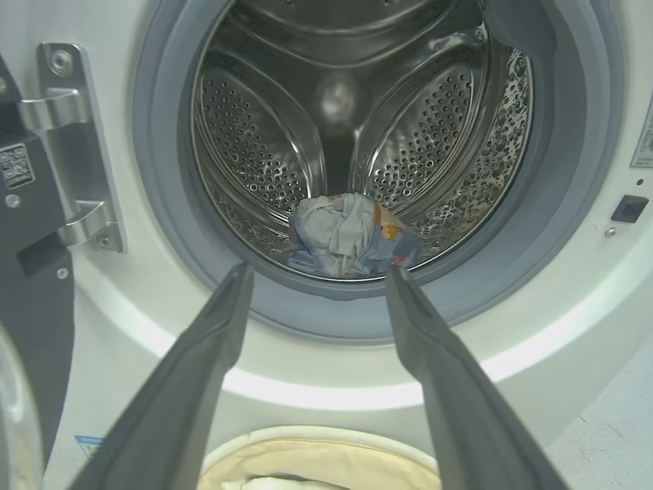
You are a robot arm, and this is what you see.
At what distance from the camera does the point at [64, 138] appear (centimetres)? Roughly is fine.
Roughly 17 cm from the viewpoint.
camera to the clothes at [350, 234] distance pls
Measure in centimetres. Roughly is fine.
Around 36 cm.
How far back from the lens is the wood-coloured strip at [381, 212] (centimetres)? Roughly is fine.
This photo doesn't show any wood-coloured strip.
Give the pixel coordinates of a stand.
No stand in view, so I can't say.
